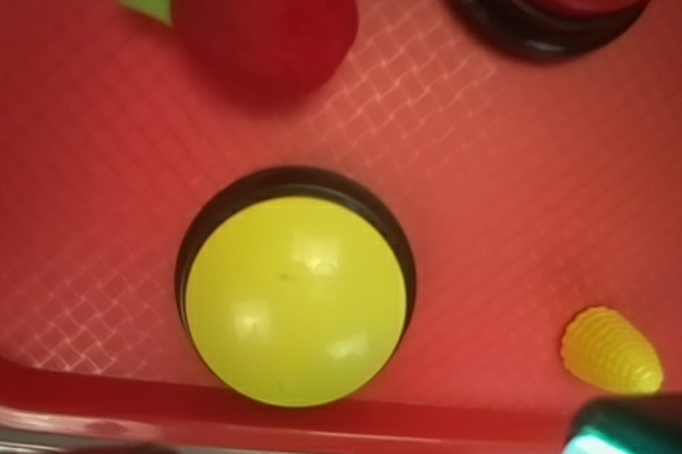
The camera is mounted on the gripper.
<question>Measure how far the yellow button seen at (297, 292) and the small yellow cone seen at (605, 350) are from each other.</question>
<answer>About 116 millimetres</answer>
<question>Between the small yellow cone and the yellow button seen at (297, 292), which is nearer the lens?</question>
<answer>The yellow button</answer>
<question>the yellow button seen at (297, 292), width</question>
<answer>About 68 millimetres</answer>
